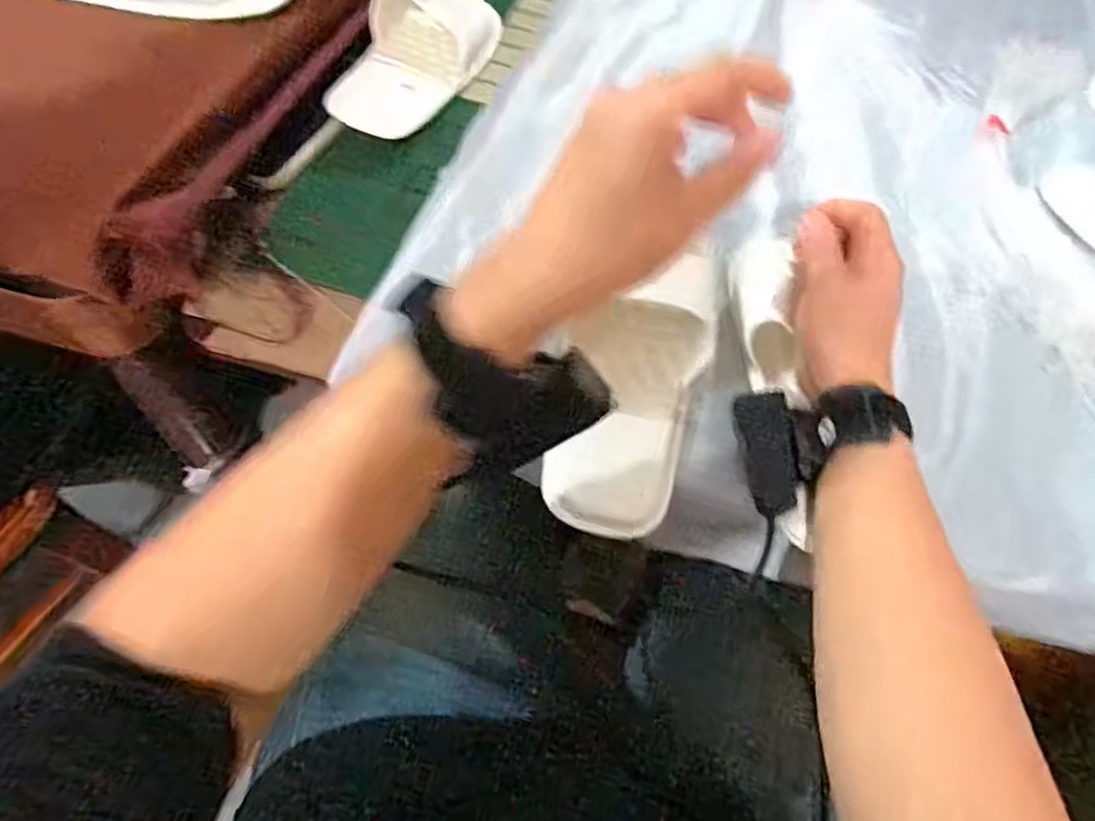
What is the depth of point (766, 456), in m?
0.414
